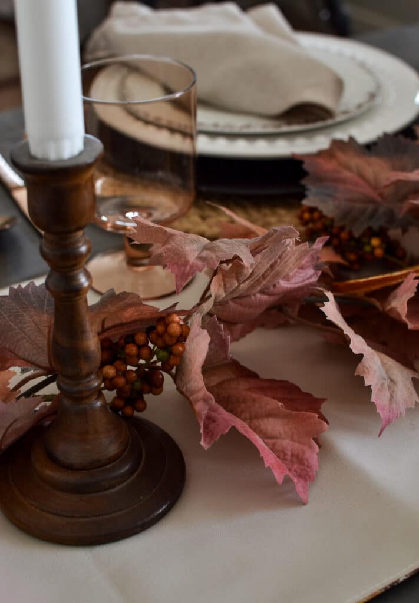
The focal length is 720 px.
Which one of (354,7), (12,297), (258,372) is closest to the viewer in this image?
(12,297)

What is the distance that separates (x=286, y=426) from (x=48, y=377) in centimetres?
14

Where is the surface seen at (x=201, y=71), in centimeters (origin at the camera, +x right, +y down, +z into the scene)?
(-1, -27, 86)

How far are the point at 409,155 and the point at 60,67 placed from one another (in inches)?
14.6

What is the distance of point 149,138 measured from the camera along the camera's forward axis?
0.61 m

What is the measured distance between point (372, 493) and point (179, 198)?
0.99 ft

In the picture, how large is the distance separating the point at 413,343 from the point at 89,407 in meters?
0.23

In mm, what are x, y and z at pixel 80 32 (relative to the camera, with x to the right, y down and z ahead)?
(-339, -709, 1906)

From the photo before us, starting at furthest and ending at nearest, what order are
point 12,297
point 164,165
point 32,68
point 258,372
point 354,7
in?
point 354,7, point 164,165, point 258,372, point 12,297, point 32,68

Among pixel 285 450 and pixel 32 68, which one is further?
pixel 285 450

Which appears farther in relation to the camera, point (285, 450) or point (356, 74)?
point (356, 74)

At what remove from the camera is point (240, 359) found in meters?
0.52

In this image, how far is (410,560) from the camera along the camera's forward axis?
0.37 meters

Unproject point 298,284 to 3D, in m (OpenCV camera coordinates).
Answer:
(0.06, -0.01, 0.46)

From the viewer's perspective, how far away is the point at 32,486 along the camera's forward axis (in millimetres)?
392

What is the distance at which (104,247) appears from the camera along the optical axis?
654mm

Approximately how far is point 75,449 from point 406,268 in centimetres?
29

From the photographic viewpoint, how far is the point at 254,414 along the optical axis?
1.30ft

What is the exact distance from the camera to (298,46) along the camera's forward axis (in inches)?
35.7

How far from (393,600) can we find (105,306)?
8.5 inches

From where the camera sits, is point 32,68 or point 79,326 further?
point 79,326

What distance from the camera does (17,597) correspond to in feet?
1.13

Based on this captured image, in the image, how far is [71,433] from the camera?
390mm
